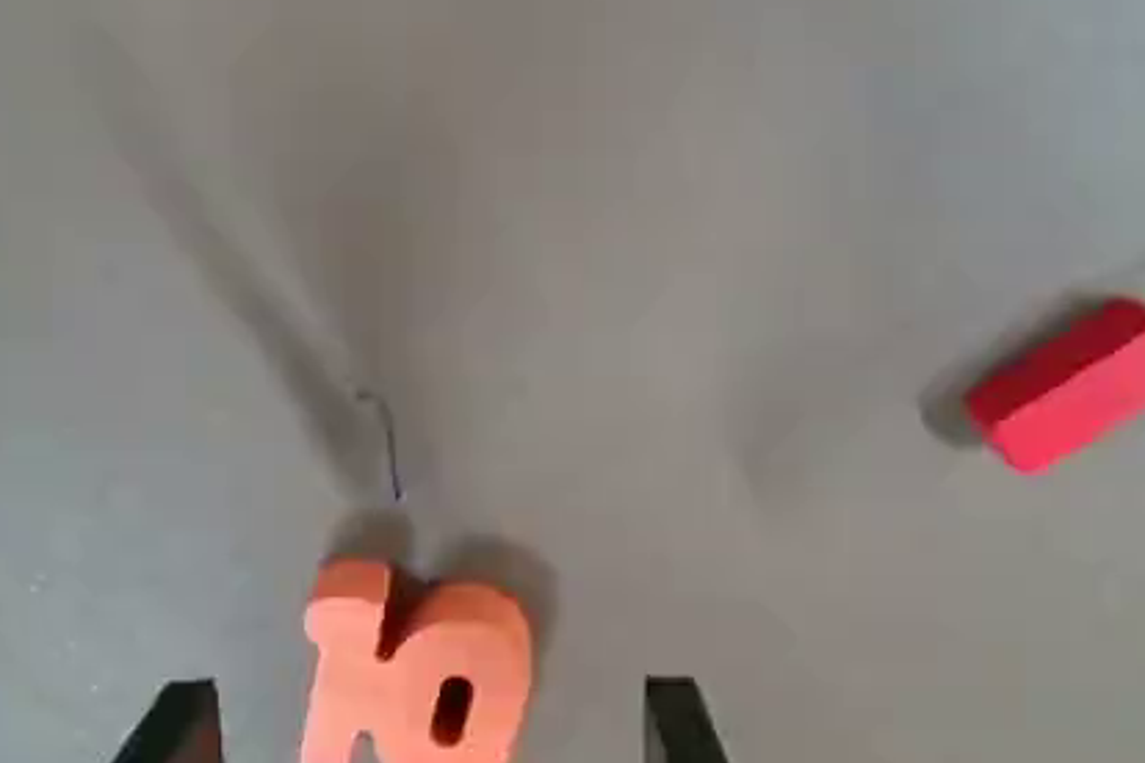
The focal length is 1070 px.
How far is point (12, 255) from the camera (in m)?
0.172
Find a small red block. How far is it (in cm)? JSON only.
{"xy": [1124, 358], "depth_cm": 16.3}
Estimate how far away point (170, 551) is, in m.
0.188
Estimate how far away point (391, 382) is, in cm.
17.8
